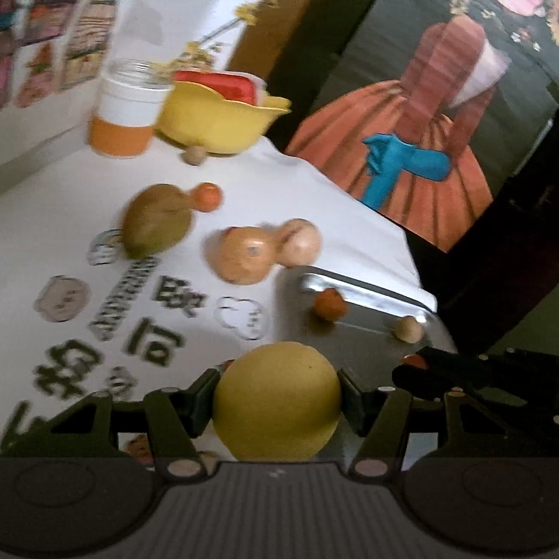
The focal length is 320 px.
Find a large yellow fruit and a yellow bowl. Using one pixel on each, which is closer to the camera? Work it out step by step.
Large yellow fruit: at (278, 398), depth ≈ 11.8 cm
Yellow bowl: at (197, 115), depth ≈ 33.8 cm
Depths: 11.8 < 33.8
Closer to the camera: large yellow fruit
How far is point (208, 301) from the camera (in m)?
0.235
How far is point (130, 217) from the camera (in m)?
0.203
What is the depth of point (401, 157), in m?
0.738
